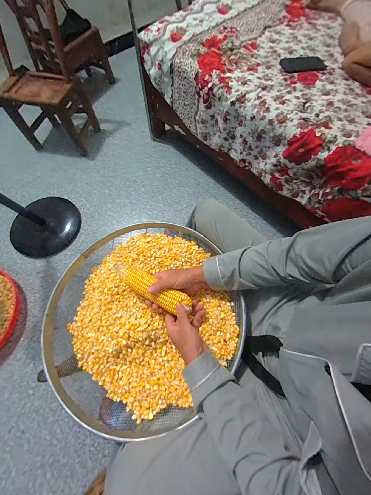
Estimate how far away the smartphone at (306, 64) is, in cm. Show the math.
Opposite edges: (280, 66), (324, 62)
True size parallel to the image plane ≈ 17.9 cm
Size in the image = √((324 − 280)² + (66 − 62)²) = 44 px
Focal length ≈ 190 px
Depth = focal length × true size / size in the image = 190 × 17.9 / 44 = 77.3 cm
